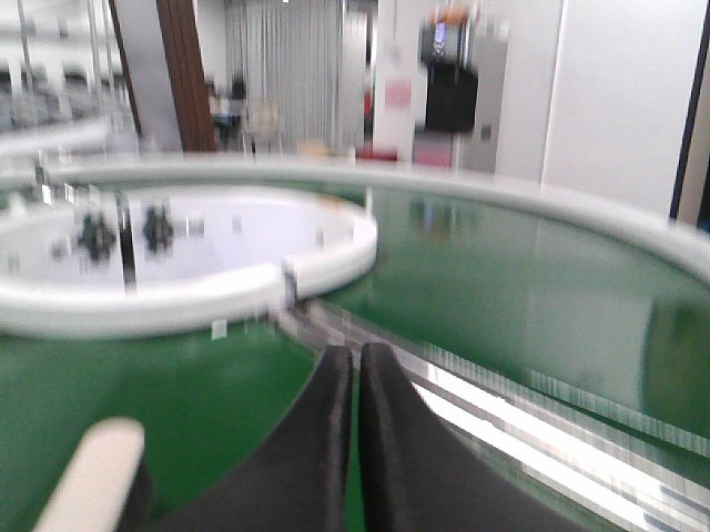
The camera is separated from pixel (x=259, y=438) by 42.0 cm.
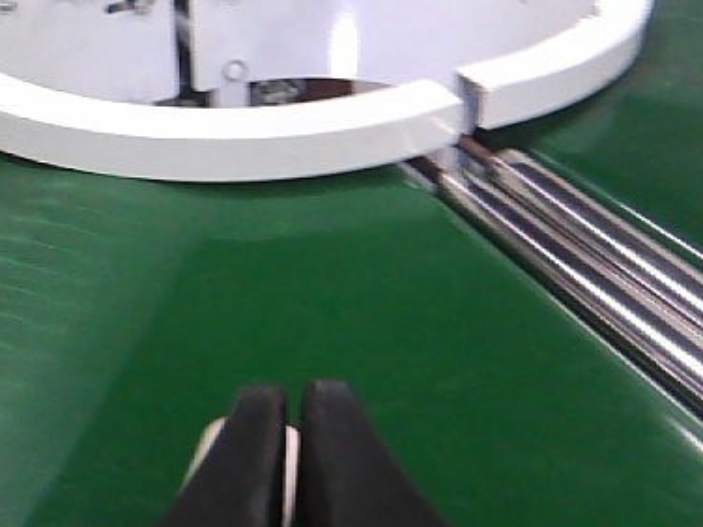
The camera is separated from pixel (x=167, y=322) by 47.4 cm.
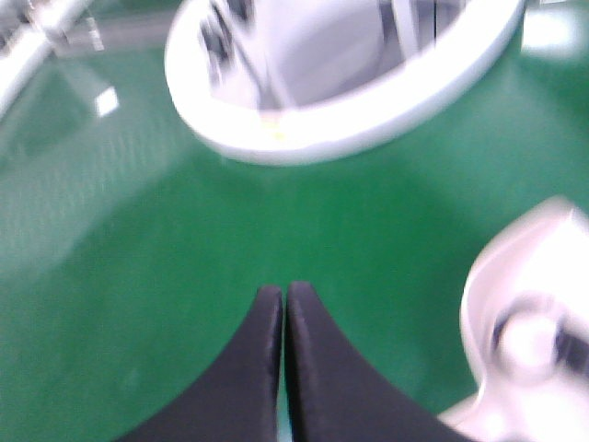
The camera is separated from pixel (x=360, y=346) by 42.7 cm.
